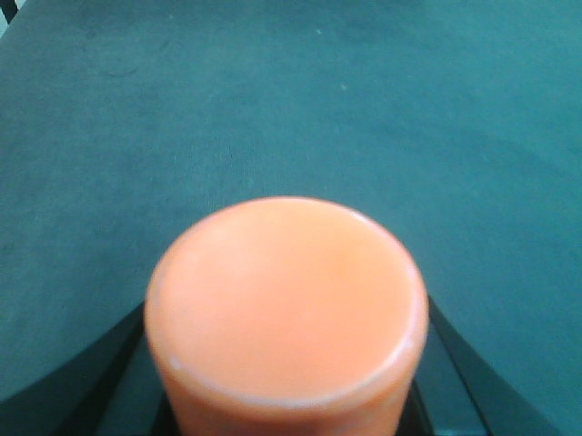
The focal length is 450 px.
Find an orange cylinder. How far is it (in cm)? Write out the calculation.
Location: (287, 312)
Opposite edges: (145, 316), (426, 316)
Size in the image = 426 - 145 = 281 px
Physical size ≈ 4.6 cm
Depth = focal length · physical size / size in the image = 450 · 4.6 / 281 = 7.4 cm
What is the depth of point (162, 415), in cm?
7.9
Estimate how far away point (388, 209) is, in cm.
40.9
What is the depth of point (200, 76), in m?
0.531
